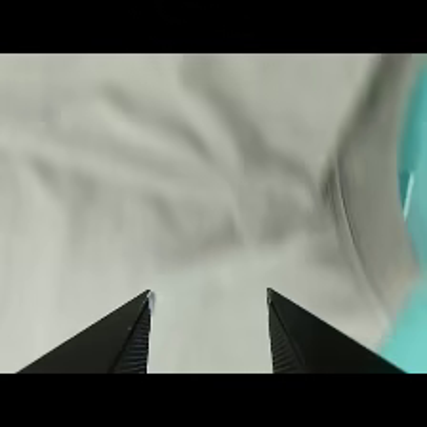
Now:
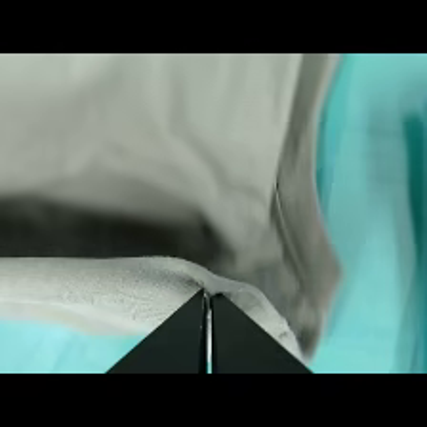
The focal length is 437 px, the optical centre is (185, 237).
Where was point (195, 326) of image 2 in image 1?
on the gripper
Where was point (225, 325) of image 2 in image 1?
on the gripper
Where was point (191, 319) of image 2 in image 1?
on the gripper
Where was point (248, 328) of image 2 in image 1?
on the gripper
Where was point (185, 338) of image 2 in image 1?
on the gripper
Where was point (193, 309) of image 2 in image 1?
on the gripper
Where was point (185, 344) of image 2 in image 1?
on the gripper
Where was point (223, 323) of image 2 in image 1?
on the gripper
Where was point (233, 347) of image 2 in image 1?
on the gripper
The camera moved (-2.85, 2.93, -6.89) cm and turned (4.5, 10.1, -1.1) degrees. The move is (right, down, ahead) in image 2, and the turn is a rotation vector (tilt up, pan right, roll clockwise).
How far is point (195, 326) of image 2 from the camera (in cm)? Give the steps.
Match in image 1: it moves with the camera, so can't triangulate
Estimated depth ≈ 13.2 cm
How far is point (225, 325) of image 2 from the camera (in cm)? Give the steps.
Match in image 1: it moves with the camera, so can't triangulate
Estimated depth ≈ 13.8 cm
